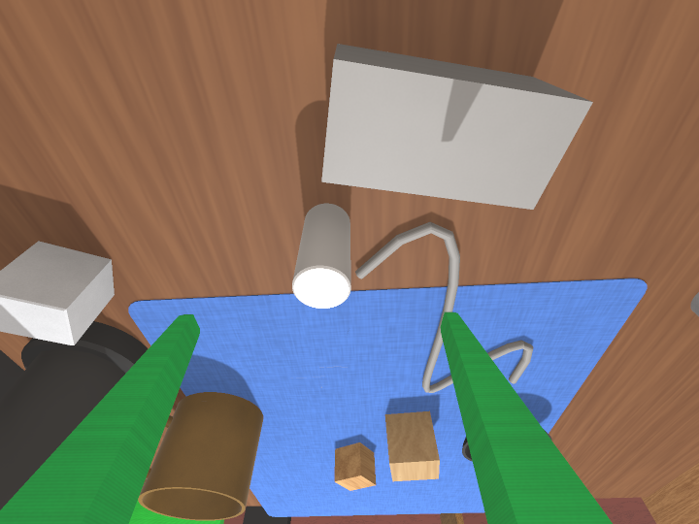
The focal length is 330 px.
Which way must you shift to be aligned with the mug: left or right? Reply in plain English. The mug is positioned to the gripper's left.
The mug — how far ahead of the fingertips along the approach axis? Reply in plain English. In the pointing direction, the distance still to close between the jaws and the mug is 1.3 inches.
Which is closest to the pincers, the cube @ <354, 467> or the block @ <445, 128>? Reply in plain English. Between the cube @ <354, 467> and the block @ <445, 128>, the end effector is closest to the block.
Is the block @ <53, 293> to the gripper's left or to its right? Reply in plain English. With the gripper as reference, the block @ <53, 293> sits to the left.
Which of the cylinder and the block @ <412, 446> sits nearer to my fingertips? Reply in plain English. Relative to the fingertips, the closer of the cylinder and the block @ <412, 446> is the cylinder.
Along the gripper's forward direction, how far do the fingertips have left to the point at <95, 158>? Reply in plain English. Looking down the gripper's axis, the fingertips are behind the point at <95, 158> by 3.8 inches.
